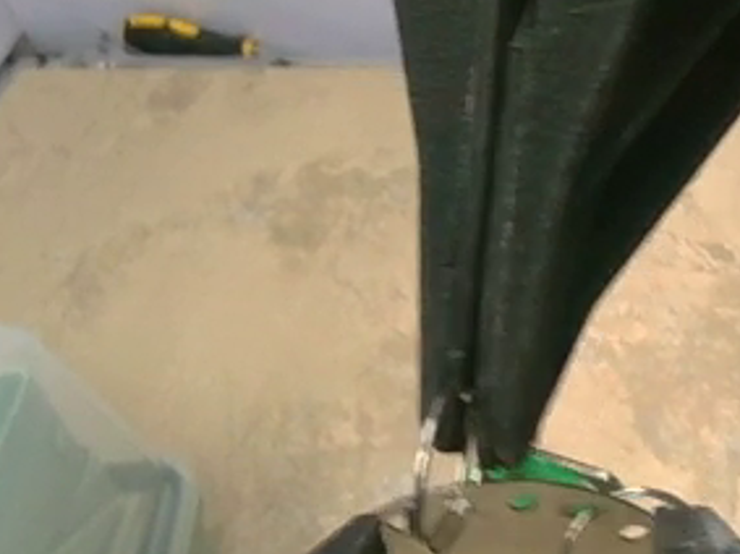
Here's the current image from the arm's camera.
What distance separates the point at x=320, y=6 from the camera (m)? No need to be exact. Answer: about 0.88 meters
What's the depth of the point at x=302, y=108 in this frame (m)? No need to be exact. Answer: about 0.81 meters
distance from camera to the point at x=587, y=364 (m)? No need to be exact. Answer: about 0.58 meters
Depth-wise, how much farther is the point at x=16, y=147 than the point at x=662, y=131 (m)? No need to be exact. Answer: about 0.71 meters
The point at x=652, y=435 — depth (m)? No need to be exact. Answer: about 0.54 meters
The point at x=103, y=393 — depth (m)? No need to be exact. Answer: about 0.67 meters
